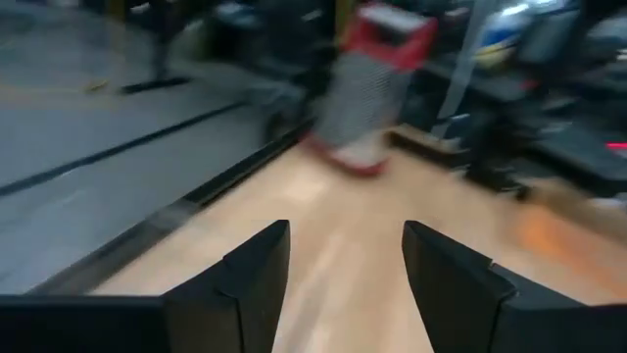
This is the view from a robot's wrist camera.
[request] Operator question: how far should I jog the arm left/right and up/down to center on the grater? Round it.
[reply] 7 cm right, 3 cm up
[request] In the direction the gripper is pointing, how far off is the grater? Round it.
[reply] approx. 43 cm
